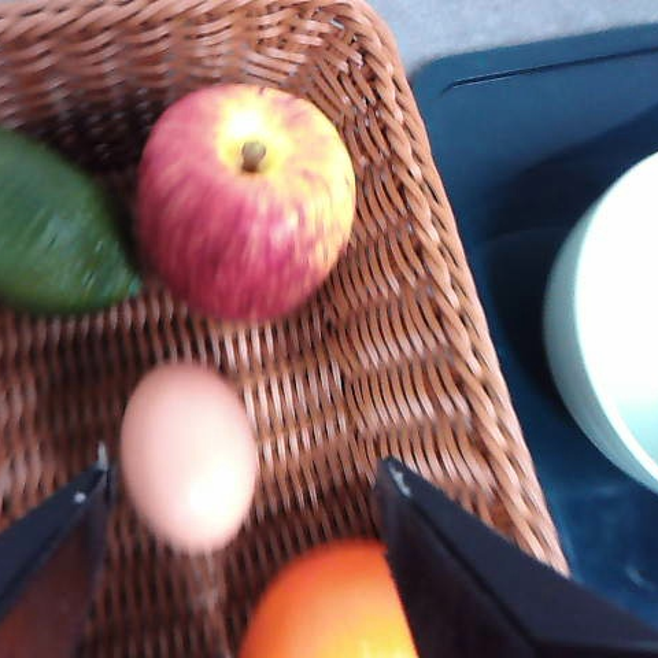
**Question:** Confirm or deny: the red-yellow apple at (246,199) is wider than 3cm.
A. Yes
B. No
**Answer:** A. Yes

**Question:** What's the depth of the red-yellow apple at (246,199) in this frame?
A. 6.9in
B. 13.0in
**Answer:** A. 6.9in

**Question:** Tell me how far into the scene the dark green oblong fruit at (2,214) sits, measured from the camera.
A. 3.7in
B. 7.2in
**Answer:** B. 7.2in

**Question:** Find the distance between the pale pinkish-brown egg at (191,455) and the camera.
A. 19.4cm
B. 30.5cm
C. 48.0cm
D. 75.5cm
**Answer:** A. 19.4cm

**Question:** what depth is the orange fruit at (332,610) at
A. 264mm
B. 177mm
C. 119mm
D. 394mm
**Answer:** B. 177mm

